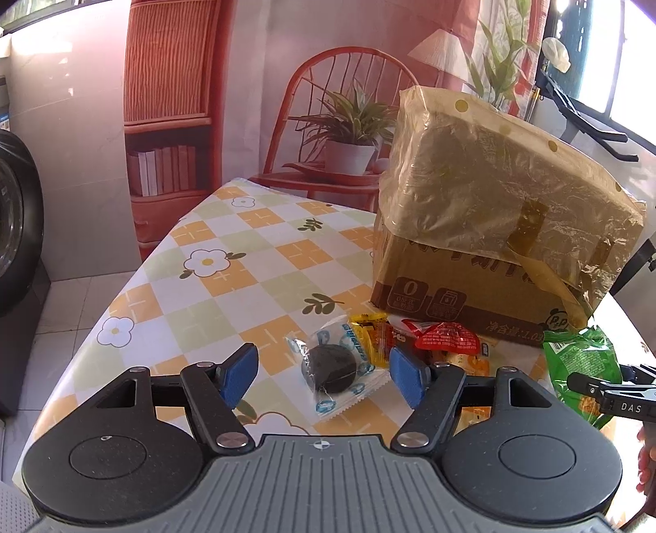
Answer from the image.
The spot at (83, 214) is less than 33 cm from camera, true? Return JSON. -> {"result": false}
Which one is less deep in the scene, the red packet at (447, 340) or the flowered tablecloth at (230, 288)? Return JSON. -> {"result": "red packet"}
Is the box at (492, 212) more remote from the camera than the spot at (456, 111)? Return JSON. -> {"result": true}
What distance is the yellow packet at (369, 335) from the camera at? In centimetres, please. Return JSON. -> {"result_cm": 28.1}
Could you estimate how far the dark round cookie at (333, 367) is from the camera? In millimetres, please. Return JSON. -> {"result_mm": 239}
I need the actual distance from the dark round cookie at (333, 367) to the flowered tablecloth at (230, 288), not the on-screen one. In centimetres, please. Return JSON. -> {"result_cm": 14.9}
